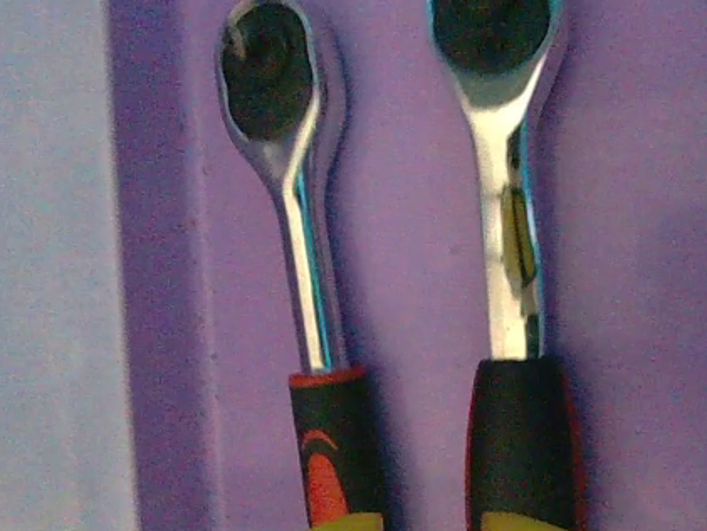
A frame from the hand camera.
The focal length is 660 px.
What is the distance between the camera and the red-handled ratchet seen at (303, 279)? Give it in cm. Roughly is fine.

around 15cm

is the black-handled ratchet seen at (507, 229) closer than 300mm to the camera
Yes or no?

yes

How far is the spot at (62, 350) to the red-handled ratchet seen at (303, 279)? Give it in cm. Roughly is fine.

around 9cm

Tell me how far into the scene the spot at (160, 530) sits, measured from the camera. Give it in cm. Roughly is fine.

around 18cm

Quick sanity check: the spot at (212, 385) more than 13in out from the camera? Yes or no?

no

